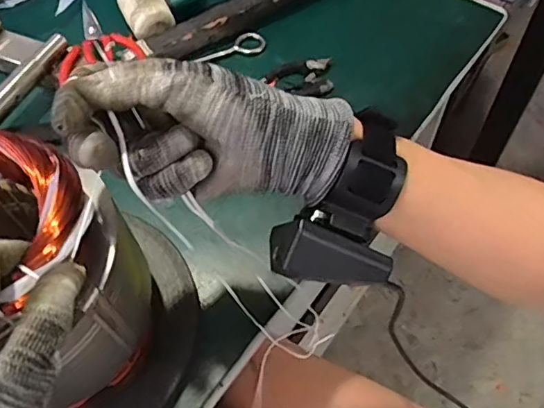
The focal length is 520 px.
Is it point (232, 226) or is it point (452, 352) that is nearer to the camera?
point (232, 226)

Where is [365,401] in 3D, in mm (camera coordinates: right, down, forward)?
(94, 198, 544)

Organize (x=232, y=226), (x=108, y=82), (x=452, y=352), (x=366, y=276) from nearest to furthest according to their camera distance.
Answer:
(x=108, y=82)
(x=366, y=276)
(x=232, y=226)
(x=452, y=352)

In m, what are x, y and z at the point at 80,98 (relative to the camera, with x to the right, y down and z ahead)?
(-0.094, -0.052, 0.251)

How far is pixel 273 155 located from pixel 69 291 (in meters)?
0.122

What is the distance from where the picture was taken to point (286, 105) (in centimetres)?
27.1

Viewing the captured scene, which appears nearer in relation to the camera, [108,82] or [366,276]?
[108,82]

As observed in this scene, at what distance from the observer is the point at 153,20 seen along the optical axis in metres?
0.538

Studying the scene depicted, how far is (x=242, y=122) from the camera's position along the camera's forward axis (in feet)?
0.851

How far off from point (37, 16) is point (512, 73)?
713 mm

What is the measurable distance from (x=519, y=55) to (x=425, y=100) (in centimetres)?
38.5

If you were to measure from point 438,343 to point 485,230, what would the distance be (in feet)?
2.970

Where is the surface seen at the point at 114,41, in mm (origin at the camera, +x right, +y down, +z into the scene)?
(-165, -171, 533)

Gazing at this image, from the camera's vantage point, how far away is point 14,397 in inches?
8.56

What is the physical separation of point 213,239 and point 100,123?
19.8 centimetres

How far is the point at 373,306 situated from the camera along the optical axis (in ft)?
3.613

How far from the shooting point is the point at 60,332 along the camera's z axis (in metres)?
0.240

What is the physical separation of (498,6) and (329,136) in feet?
1.397

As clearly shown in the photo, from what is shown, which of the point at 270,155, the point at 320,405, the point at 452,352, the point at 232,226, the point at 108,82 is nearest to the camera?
the point at 108,82

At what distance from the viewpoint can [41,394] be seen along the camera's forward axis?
0.227 m

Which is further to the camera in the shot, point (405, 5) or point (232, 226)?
point (405, 5)

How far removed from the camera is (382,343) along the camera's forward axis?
1.092 metres

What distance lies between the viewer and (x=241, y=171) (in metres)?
0.280
